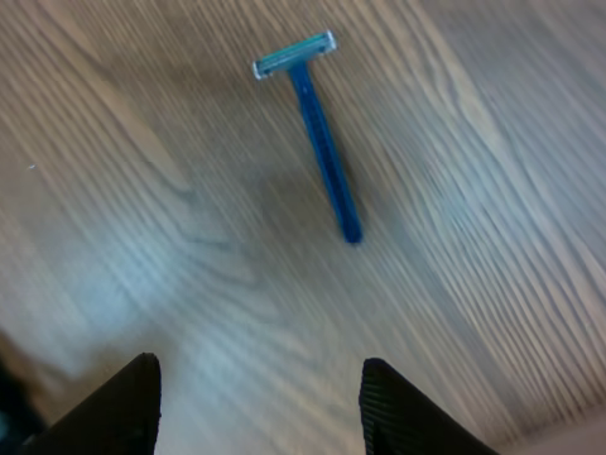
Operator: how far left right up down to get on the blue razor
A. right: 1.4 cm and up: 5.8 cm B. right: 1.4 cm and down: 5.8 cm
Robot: A
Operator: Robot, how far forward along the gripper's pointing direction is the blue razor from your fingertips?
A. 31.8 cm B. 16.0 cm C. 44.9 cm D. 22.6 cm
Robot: B
